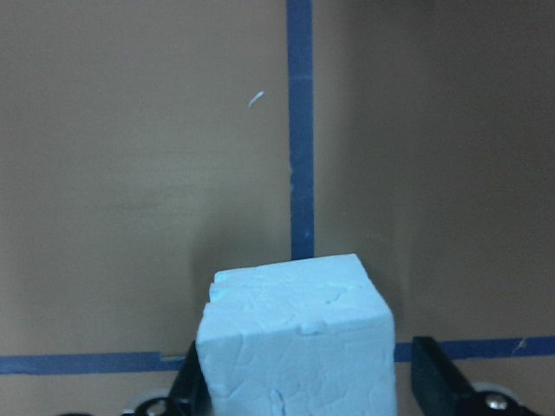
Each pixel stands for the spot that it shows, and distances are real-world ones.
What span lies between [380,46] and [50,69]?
129mm

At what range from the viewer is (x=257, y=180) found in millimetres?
167

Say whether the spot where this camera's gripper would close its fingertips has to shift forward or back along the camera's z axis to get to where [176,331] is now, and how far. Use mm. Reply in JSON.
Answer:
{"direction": "forward", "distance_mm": 19}

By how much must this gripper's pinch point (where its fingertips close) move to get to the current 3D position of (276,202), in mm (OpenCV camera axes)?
(-14, -61, 9)

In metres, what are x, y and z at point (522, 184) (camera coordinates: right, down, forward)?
(0.103, -0.010, 0.171)

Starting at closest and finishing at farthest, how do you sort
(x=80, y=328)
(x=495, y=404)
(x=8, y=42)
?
1. (x=495, y=404)
2. (x=8, y=42)
3. (x=80, y=328)

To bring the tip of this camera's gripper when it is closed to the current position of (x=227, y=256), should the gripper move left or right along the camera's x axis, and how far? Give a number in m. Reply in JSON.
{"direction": "left", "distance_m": 0.035}

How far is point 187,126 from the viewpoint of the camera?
0.162 m

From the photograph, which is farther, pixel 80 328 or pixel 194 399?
pixel 80 328

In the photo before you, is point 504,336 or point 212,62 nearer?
point 212,62

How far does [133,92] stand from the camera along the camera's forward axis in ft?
0.519

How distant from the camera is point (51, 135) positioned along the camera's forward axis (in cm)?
16.1

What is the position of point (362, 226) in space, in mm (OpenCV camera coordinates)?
(35, 8, 173)

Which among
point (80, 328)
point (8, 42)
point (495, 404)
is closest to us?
point (495, 404)

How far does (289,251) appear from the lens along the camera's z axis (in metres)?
0.174

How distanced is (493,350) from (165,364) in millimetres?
153

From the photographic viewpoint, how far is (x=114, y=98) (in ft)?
0.520

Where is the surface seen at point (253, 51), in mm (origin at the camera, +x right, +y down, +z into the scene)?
(-11, -61, 157)

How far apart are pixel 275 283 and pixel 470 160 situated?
9.7 cm

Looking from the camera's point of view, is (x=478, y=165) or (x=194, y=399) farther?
(x=478, y=165)

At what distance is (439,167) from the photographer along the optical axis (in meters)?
0.168

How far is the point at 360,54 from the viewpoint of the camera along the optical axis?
6.23 inches

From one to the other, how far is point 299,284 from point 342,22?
4.01 inches

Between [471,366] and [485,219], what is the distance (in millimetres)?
71

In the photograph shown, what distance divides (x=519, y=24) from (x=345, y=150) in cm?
8.4

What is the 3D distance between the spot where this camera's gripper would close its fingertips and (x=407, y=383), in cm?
6.2

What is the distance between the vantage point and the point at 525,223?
0.175 metres
